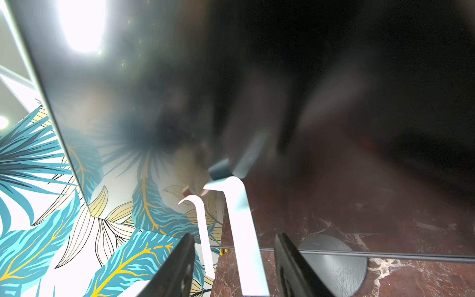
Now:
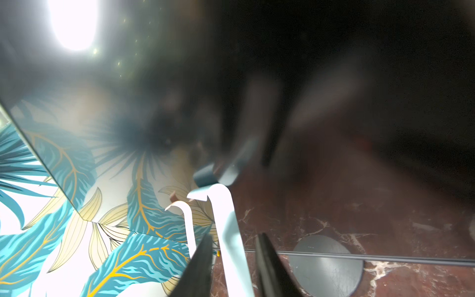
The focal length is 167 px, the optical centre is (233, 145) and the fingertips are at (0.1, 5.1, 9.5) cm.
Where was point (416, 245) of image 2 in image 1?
[420, 245]
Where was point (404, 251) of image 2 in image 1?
[408, 250]
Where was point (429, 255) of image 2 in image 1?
[434, 253]
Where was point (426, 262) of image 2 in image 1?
[430, 259]
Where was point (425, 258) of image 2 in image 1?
[429, 255]
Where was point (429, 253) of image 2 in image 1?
[433, 252]
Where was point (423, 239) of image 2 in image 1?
[427, 239]
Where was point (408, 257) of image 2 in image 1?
[412, 254]
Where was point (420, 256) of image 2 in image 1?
[424, 254]
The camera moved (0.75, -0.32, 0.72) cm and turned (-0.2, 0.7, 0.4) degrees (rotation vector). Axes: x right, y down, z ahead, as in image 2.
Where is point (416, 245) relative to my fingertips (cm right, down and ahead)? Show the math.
Match in image 1: (420, 245)
Lens distortion: small
Without the rotation = (420, 245) rotated by (0.2, -0.7, -0.4) degrees = (416, 242)
Disparity in y = 242 - 245 = -3 px, too small to triangulate
Estimated depth ≈ 15.9 cm
Right of the camera ≈ 17.5 cm
Down from the camera ≈ 8.9 cm
From the fingertips = (right, down, depth) - fingertips = (17.5, 8.9, 15.9) - (0.1, 5.1, 9.5) = (17.4, 3.8, 6.4) cm
Would the fingertips close on that exact spot? no
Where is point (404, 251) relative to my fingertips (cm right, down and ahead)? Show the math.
Match in image 1: (408, 250)
Lens distortion: small
Without the rotation = (408, 250) rotated by (0.2, -0.7, -0.4) degrees = (404, 247)
Disparity in y = 247 - 251 = -4 px, too small to triangulate
Estimated depth ≈ 17.5 cm
Right of the camera ≈ 18.0 cm
Down from the camera ≈ 10.3 cm
From the fingertips = (right, down, depth) - fingertips = (18.0, 10.3, 17.5) - (0.1, 5.1, 9.5) = (17.9, 5.2, 8.0) cm
Would the fingertips close on that exact spot? no
